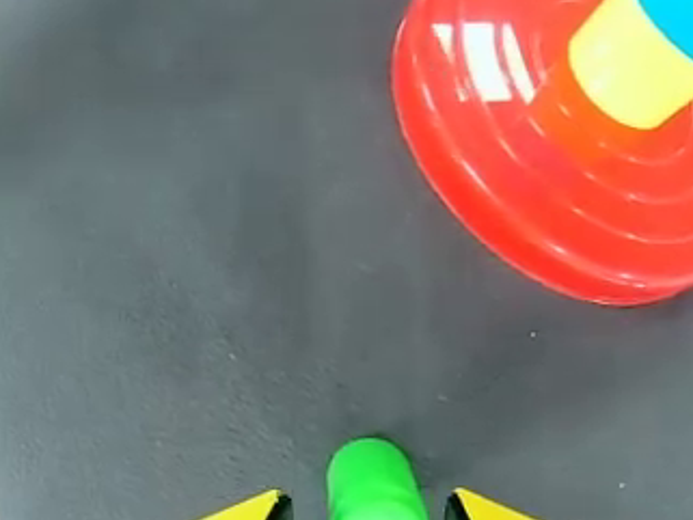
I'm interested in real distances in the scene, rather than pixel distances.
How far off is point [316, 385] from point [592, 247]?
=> Around 10.1 centimeters
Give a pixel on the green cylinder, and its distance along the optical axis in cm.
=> [374, 510], 8.7 centimeters
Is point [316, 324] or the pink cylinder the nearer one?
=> Not visible
